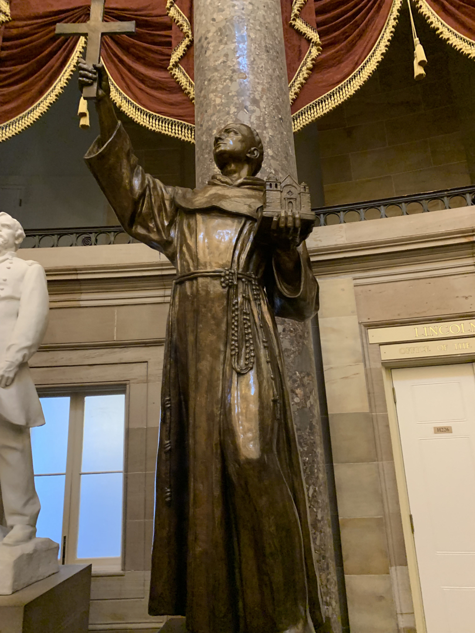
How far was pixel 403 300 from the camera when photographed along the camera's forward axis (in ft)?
16.1

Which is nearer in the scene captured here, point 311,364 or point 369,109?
point 311,364

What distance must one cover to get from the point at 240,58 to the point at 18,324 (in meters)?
2.14

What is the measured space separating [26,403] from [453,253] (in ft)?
12.2

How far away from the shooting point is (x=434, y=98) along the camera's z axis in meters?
7.68

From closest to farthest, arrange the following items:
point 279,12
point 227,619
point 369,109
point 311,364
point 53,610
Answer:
point 227,619 < point 53,610 < point 311,364 < point 279,12 < point 369,109

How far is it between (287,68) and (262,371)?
3628 millimetres

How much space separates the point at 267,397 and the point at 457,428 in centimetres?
367

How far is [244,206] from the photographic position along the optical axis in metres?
1.83

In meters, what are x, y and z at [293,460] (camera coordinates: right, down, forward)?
(0.17, 0.43, 1.66)

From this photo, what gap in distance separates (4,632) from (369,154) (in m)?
7.11

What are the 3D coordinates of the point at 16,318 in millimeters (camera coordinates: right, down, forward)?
(-1201, 11, 3037)

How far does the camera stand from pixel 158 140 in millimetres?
8523

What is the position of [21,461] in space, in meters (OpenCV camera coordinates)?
(-1.11, 0.75, 2.88)

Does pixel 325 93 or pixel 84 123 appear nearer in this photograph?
pixel 84 123

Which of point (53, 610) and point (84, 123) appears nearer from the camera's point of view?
point (53, 610)

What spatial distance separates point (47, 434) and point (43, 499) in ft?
1.94

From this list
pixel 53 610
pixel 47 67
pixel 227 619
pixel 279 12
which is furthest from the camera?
pixel 47 67

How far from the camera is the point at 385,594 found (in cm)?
424

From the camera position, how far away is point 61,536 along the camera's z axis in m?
5.08

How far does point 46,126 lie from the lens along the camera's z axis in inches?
336

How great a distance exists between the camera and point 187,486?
1660 millimetres

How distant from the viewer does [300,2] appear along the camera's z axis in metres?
4.63
